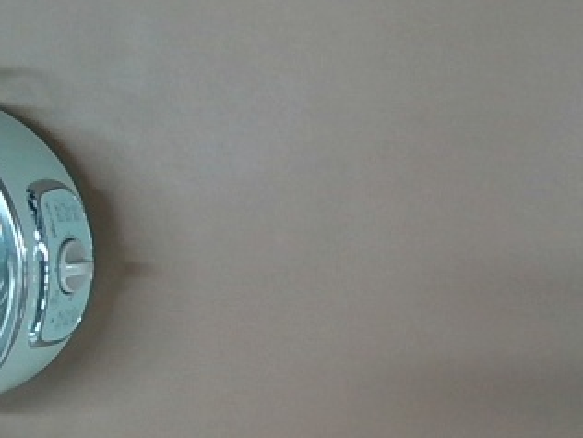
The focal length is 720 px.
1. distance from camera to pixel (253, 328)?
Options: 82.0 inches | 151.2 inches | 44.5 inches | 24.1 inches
24.1 inches
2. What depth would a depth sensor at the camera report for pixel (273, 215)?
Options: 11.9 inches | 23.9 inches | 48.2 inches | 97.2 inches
23.9 inches
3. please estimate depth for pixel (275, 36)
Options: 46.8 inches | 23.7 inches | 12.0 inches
23.7 inches
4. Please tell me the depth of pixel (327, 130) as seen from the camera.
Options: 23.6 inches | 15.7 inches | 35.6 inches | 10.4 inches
23.6 inches
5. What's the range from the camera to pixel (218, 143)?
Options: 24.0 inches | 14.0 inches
24.0 inches
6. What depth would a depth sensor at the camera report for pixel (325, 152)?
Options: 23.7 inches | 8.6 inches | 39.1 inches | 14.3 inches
23.7 inches
